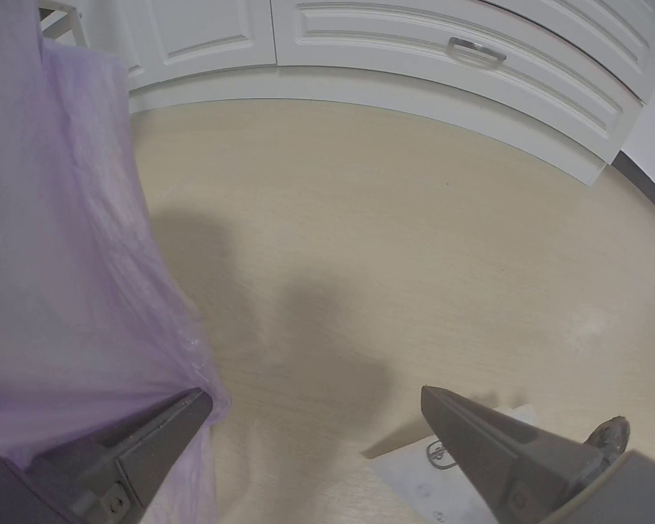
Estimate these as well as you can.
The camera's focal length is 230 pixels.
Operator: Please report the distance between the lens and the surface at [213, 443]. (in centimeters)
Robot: 11.8
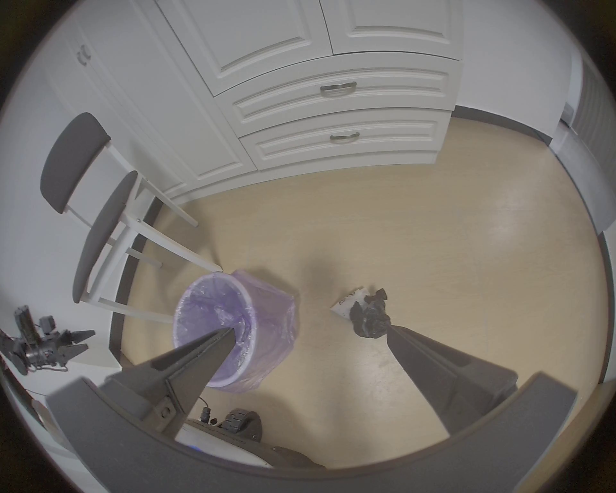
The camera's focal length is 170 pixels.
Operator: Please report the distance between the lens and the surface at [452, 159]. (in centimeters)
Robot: 57.5
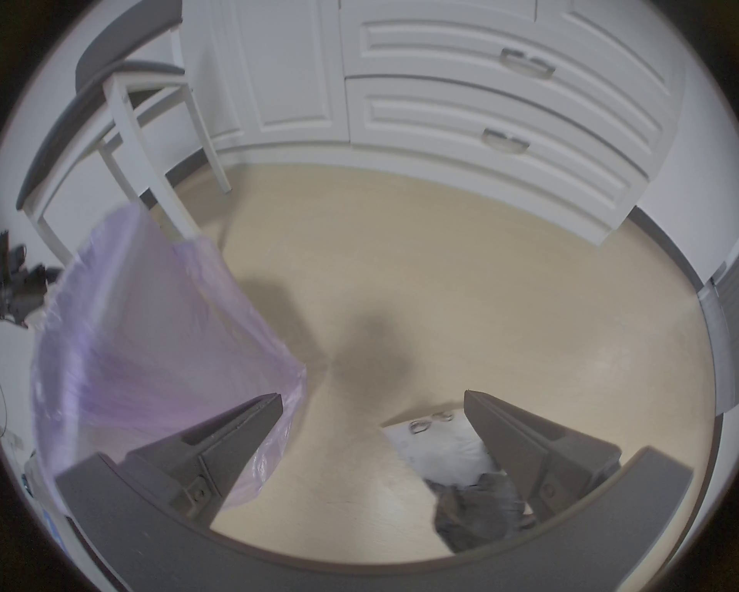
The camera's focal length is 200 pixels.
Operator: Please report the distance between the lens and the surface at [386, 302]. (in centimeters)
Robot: 31.0
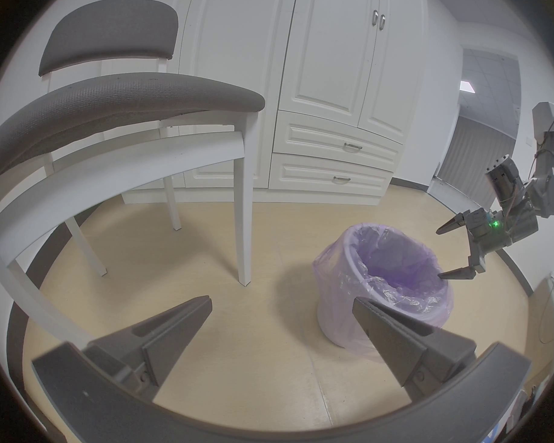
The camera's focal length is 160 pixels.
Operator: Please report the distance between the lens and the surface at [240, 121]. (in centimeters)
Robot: 19.6
